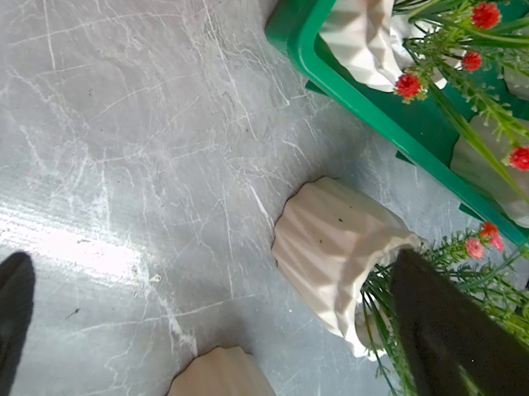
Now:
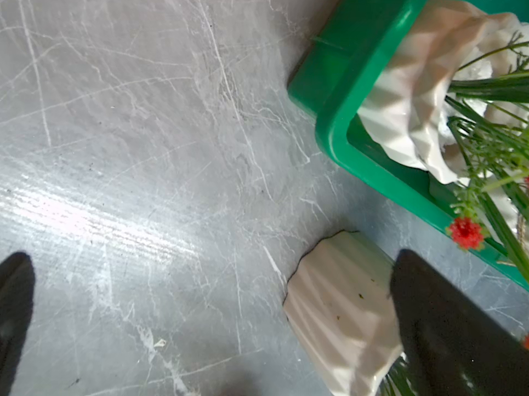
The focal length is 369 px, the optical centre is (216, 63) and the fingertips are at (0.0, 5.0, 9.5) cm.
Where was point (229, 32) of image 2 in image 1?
out of view
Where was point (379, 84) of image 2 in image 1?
[339, 6]
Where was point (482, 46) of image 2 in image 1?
out of view
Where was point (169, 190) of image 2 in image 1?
[161, 121]
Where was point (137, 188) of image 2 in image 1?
[132, 117]
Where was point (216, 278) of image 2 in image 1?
[207, 214]
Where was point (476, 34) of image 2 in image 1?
out of view
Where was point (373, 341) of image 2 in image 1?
[353, 255]
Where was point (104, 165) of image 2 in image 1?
[103, 91]
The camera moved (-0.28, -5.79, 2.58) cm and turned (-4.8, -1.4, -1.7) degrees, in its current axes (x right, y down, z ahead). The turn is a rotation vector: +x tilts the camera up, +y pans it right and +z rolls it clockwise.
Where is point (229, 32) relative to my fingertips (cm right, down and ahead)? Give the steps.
Match in image 1: out of view, so can't triangulate
Estimated depth ≈ 21.5 cm
Right of the camera = (x - centre x) × depth / focal length = (229 - 216) × 21.5 / 369 = 0.8 cm
Down from the camera = (y - centre y) × depth / focal length = (32 - 63) × 21.5 / 369 = -1.8 cm
Offset = (right, down, depth) - fingertips = (0.8, -1.8, 21.5) - (0.0, 5.0, 9.5) = (0.8, -6.8, 12.0) cm
Between the fingers? no
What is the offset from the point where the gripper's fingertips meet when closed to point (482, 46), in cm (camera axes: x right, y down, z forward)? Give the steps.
Match in image 1: out of view, so can't triangulate
Estimated depth ≈ 17.2 cm
Right of the camera = (x - centre x) × depth / focal length = (482 - 216) × 17.2 / 369 = 12.4 cm
Down from the camera = (y - centre y) × depth / focal length = (46 - 63) × 17.2 / 369 = -0.8 cm
Offset = (right, down, depth) - fingertips = (12.4, -0.8, 17.2) - (0.0, 5.0, 9.5) = (12.4, -5.8, 7.7) cm
Between the fingers? no
